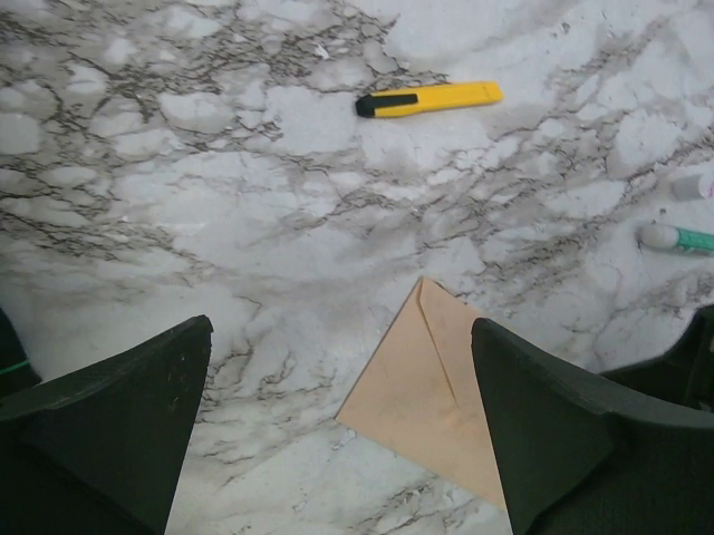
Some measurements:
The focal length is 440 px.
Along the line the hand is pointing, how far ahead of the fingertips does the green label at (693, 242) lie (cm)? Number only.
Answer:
15.7
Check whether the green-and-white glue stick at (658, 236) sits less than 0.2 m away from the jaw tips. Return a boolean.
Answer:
false
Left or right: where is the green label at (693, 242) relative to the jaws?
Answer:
right
